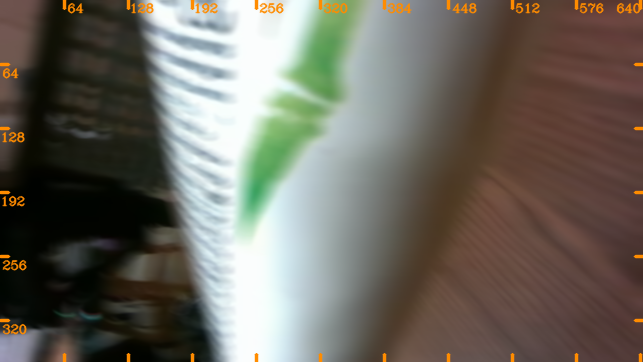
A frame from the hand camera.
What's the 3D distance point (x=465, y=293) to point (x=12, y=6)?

31.1 inches.

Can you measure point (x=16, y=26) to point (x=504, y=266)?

31.0 inches.

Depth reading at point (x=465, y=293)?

11.0 inches.

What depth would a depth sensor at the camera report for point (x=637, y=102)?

8.8 inches.

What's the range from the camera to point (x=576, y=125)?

9.6 inches.

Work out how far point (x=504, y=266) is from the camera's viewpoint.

10.3 inches.

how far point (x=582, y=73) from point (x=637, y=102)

1.4 inches.

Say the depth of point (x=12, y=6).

24.4 inches.

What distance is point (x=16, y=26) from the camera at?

24.6 inches.

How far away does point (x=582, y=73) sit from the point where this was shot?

9.7 inches.

